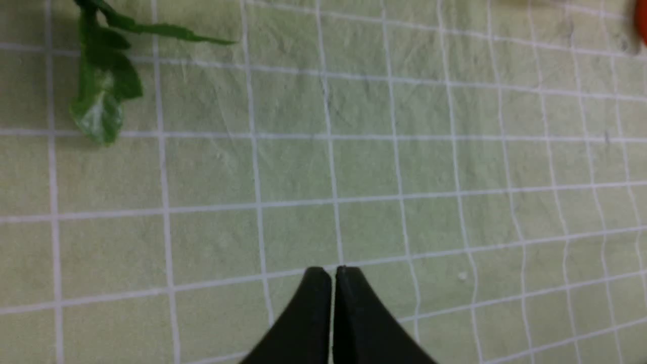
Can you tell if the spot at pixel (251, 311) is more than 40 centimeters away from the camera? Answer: No.
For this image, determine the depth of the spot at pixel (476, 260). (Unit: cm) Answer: Approximately 31.4 centimeters.
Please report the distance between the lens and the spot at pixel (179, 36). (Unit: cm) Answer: Approximately 24.5 centimeters.
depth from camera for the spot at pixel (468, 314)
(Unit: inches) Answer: Approximately 12.1 inches.
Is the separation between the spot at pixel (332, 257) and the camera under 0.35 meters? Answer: Yes.
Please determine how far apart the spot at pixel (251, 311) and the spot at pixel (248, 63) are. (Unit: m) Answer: Approximately 0.138 meters.
